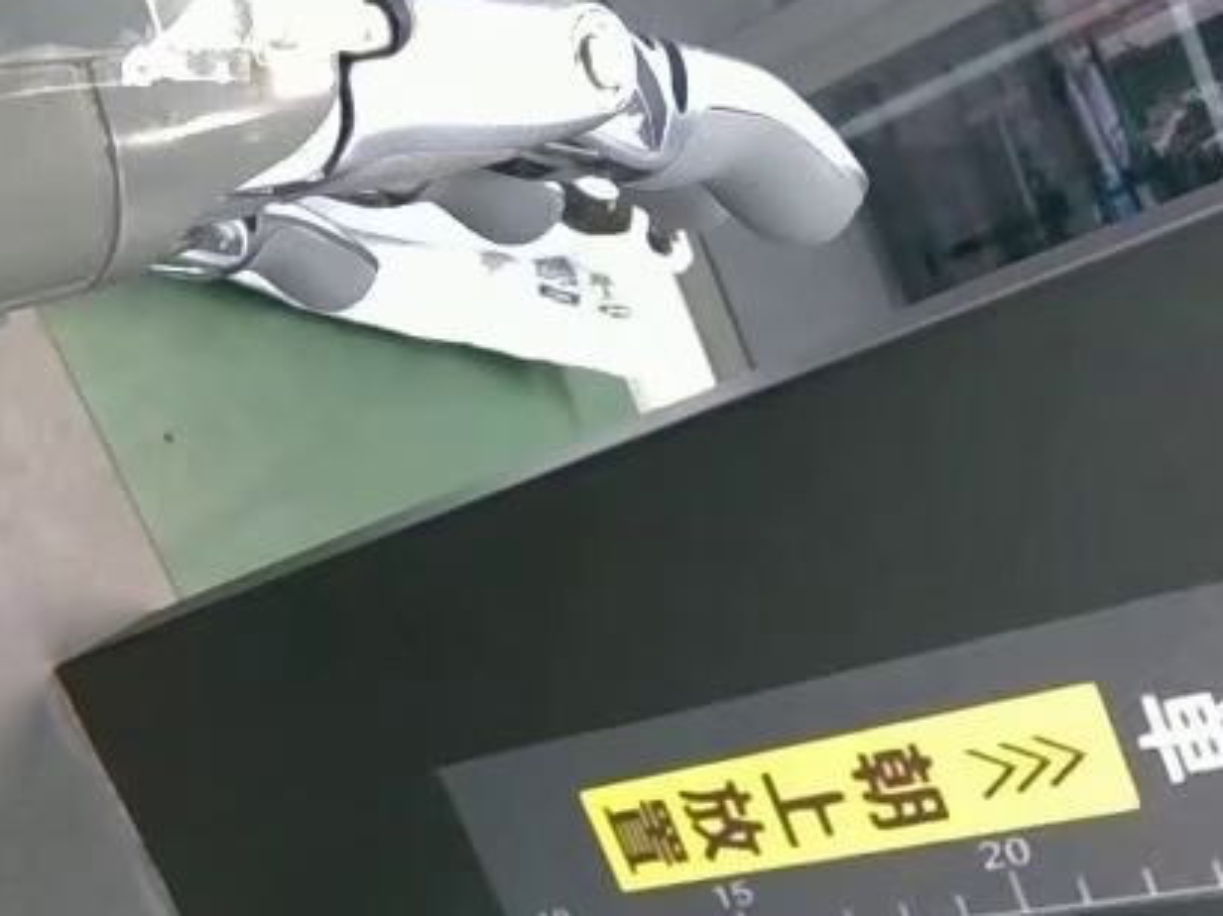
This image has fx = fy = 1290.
The real-world length of the yellow label comes to approximately 8.1 centimetres.
Along the camera's viewing axis, the yellow label is 17.8 centimetres out.
